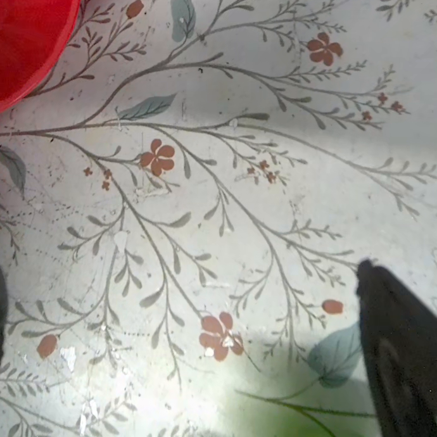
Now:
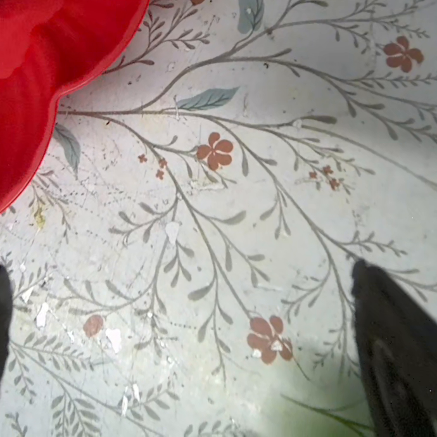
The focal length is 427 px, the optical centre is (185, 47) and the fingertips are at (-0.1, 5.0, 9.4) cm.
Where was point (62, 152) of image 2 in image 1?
[7, 173]
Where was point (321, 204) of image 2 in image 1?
[260, 197]
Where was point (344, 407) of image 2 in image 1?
[296, 393]
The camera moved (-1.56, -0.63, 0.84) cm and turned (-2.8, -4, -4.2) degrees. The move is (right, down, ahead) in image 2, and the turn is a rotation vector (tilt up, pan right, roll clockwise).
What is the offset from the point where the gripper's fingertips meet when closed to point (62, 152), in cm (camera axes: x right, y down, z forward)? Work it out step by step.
Match in image 1: (7, 173)
Lens distortion: small
Corrected for the turn = (7, 173) rotated by (2.8, 4, 4.2) degrees = (35, 136)
Shift in x = 35 − 62 = -27 px
Pixels from centre = 35 − 185 = -150 px
Depth = (focal length × move right − pixels from centre × move ahead) ÷ shift = (427 × (-1.56) − (-150) × 0.84) ÷ (-27) = (-666.12 − (-126)) ÷ (-27) = -540.12 ÷ (-27) = 20.0 cm
Right of the camera ≈ -5.8 cm
Down from the camera ≈ 4.6 cm
Offset = (right, down, depth) − fingertips = (-5.8, 4.6, 20.0) − (-0.1, 5.0, 9.4) = (-5.7, -0.4, 10.6) cm
If I closed now, would that point be between the fingertips? no
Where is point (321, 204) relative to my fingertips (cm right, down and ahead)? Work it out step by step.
Match in image 1: (260, 197)
Lens distortion: small
Corrected for the turn = (260, 197) rotated by (2.8, 4, 4.2) degrees = (279, 182)
Shift in x = 279 − 321 = -42 px
Pixels from centre = 279 − 185 = 94 px
Depth = (focal length × move right − pixels from centre × move ahead) ÷ shift = (427 × (-1.56) − 94 × 0.84) ÷ (-42) = (-666.12 − 78.96) ÷ (-42) = -745.08 ÷ (-42) = 17.7 cm
Right of the camera ≈ 5.6 cm
Down from the camera ≈ 6.1 cm
Offset = (right, down, depth) − fingertips = (5.6, 6.1, 17.7) − (-0.1, 5.0, 9.4) = (5.7, 1.1, 8.3) cm
If I closed now, would that point be between the fingertips? no
